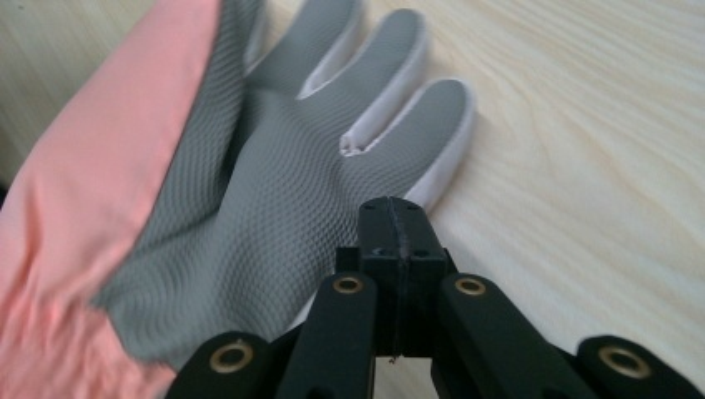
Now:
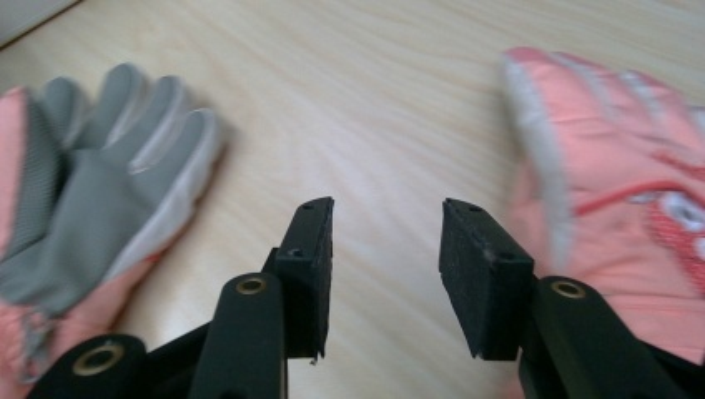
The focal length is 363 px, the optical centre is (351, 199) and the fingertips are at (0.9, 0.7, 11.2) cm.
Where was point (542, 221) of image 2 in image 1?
out of view
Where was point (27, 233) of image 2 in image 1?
[181, 212]
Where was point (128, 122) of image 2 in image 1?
[335, 67]
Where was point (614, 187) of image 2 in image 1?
out of view
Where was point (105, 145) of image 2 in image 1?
[301, 93]
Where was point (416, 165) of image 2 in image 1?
out of view
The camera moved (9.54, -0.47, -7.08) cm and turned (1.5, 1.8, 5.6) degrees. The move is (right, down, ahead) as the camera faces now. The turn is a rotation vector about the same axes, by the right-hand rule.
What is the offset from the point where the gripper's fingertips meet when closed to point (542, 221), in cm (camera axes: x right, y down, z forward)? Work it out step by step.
Same point in image 1: out of view, so can't triangulate
Depth by eye: about 14.6 cm
Right of the camera = (x - centre x) * depth / focal length = (542 - 351) * 14.6 / 363 = 7.7 cm
Down from the camera = (y - centre y) * depth / focal length = (221 - 199) * 14.6 / 363 = 0.9 cm
Offset = (right, down, depth) - fingertips = (7.7, 0.9, 14.6) - (0.9, 0.7, 11.2) = (6.8, 0.2, 3.4) cm
Would closing now pinch that exact spot? no
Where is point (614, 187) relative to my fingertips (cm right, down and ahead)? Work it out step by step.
Same point in image 1: out of view, so can't triangulate
Depth by eye: about 13.2 cm
Right of the camera = (x - centre x) * depth / focal length = (614 - 351) * 13.2 / 363 = 9.6 cm
Down from the camera = (y - centre y) * depth / focal length = (187 - 199) * 13.2 / 363 = -0.4 cm
Offset = (right, down, depth) - fingertips = (9.6, -0.4, 13.2) - (0.9, 0.7, 11.2) = (8.7, -1.1, 2.0) cm
Would closing now pinch that exact spot? no
